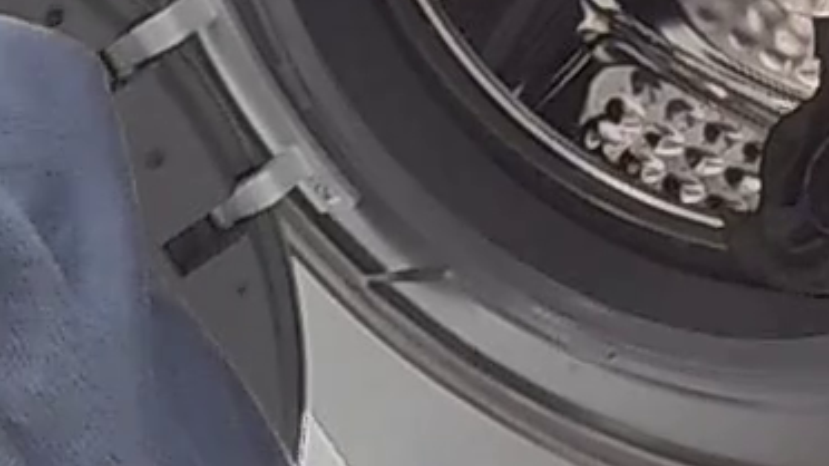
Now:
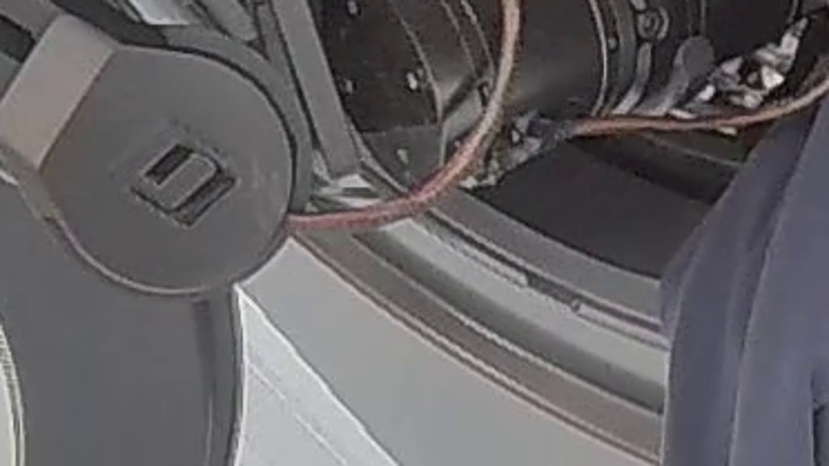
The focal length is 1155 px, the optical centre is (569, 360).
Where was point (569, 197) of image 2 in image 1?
[599, 274]
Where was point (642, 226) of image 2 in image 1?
[660, 294]
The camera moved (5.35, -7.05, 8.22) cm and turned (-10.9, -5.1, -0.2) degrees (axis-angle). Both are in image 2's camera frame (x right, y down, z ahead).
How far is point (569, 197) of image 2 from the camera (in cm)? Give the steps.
In image 1: (599, 274)
Lens distortion: small
With the camera's turn undone = (599, 274) rotated by (10.9, 5.1, 0.2) degrees = (706, 46)
Disparity in y = 46 - 197 = -151 px
Pixels from centre = 46 - 360 = -314 px
Depth = (focal length * move down - pixels from centre * move ahead) / disparity = (1155 * (-7.05) - (-314) * 8.22) / (-151) = (-8142.75 - (-2581.08)) / (-151) = -5561.67 / (-151) = 36.8 cm
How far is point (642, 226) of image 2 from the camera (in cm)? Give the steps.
In image 1: (660, 294)
Lens distortion: small
With the camera's turn undone = (660, 294) rotated by (10.9, 5.1, 0.2) degrees = (770, 67)
Disparity in y = 67 - 226 = -159 px
Pixels from centre = 67 - 360 = -293 px
Depth = (focal length * move down - pixels from centre * move ahead) / disparity = (1155 * (-7.05) - (-293) * 8.22) / (-159) = (-8142.75 - (-2408.46)) / (-159) = -5734.29 / (-159) = 36.1 cm
